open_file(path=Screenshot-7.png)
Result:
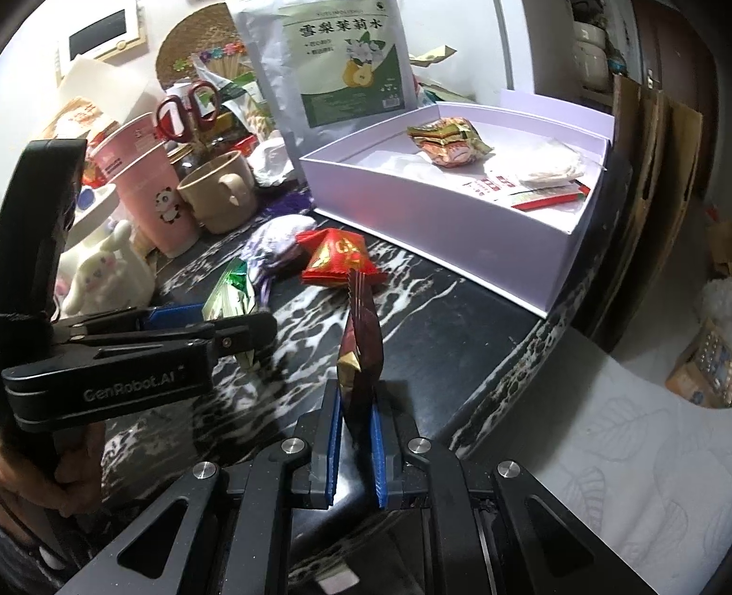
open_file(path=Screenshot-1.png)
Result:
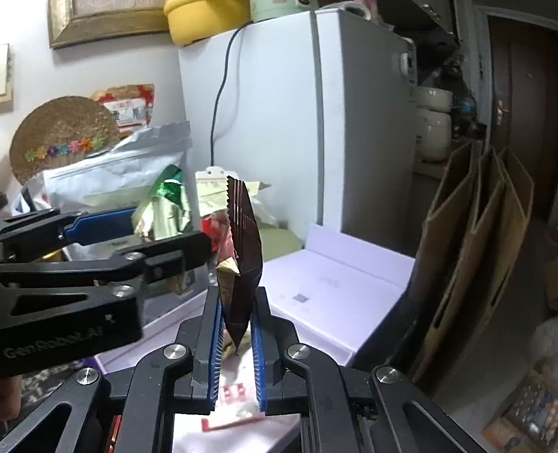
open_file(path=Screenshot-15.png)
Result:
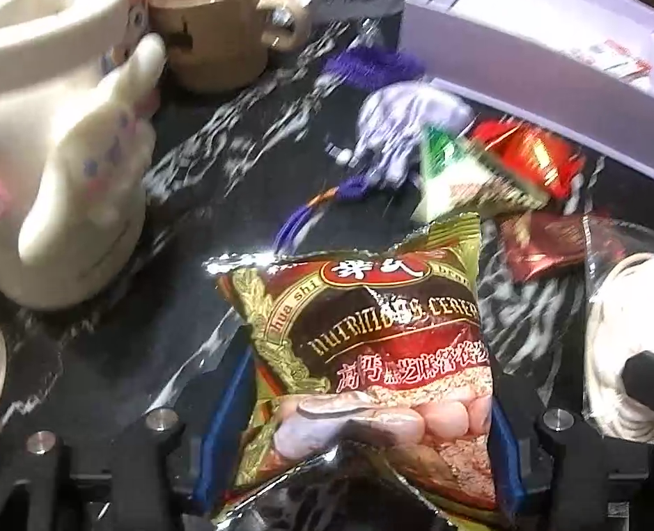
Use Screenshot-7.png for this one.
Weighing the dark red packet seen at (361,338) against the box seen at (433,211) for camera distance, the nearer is the dark red packet.
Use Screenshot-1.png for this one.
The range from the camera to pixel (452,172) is 667 mm.
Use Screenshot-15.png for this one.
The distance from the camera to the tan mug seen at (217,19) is 215 mm.
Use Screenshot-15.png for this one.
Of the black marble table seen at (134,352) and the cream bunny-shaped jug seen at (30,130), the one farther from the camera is the black marble table.
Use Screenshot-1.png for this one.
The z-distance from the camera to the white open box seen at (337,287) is 438 mm.
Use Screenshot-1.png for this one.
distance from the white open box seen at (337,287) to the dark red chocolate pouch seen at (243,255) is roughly 369 mm
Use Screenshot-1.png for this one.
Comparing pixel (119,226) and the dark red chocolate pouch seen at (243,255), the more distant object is pixel (119,226).
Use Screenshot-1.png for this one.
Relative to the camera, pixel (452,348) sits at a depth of 617 mm.
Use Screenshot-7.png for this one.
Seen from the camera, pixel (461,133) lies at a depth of 226 mm.
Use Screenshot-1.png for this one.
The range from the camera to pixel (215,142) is 698 mm.
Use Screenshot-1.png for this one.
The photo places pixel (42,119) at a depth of 399 mm.
